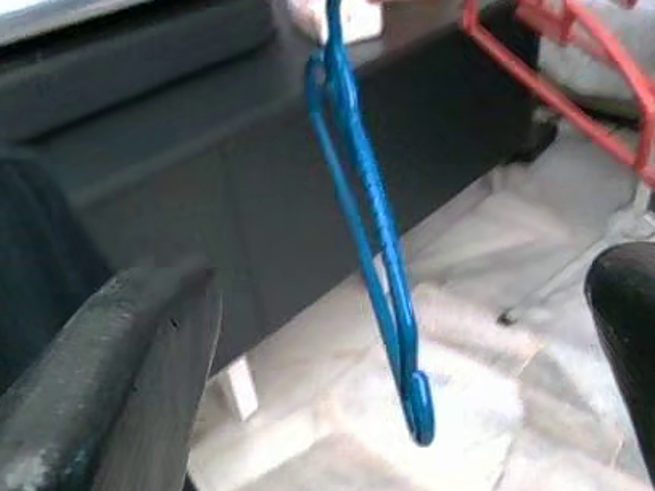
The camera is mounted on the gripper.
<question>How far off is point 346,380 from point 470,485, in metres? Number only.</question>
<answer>0.295</answer>
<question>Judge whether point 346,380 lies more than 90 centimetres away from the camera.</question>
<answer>yes</answer>
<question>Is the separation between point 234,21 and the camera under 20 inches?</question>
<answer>no</answer>
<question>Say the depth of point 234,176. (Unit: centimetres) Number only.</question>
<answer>81.1</answer>
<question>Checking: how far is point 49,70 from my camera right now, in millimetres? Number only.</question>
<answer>810</answer>
